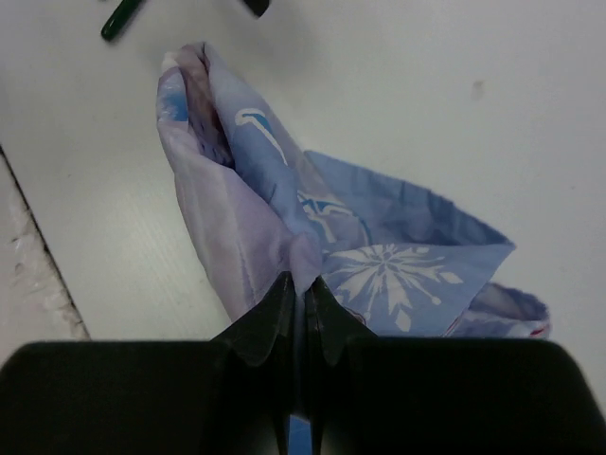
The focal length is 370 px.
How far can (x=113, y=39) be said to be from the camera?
0.342 metres

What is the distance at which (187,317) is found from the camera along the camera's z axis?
329 mm

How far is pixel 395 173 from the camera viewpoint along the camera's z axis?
0.354 meters

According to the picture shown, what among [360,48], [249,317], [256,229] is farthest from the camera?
[360,48]

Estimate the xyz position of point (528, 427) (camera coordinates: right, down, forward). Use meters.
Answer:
(0.018, 0.016, 0.029)

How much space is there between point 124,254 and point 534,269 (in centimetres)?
38.9

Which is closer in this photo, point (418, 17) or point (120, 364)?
point (120, 364)

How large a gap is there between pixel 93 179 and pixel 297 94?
202 millimetres

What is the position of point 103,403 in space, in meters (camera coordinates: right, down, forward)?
(-0.016, 0.015, 0.031)

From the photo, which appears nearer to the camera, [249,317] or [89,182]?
[249,317]

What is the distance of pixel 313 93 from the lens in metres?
0.354

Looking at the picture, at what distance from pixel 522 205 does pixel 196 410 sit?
409 millimetres

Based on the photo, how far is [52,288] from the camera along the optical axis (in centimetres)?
32.1

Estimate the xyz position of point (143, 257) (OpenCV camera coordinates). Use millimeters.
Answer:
(-139, 28, 330)

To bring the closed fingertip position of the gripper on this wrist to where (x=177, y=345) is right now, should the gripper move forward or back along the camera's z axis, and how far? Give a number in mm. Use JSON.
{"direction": "back", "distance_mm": 115}

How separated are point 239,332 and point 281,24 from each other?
350 millimetres

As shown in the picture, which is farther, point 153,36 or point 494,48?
point 494,48

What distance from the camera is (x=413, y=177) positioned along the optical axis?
356 millimetres

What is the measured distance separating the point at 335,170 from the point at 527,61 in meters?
0.235

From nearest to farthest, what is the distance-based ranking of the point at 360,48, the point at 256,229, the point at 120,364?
the point at 120,364, the point at 256,229, the point at 360,48

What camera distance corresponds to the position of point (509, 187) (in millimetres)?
367

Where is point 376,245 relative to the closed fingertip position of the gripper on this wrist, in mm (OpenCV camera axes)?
(69, -4, 186)

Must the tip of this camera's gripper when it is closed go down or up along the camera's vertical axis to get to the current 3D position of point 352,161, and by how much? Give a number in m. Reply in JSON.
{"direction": "up", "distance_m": 0.081}

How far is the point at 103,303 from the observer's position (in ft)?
1.064

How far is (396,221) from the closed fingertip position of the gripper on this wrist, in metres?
0.222

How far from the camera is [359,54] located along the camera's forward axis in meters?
0.360

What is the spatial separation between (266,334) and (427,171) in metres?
0.315
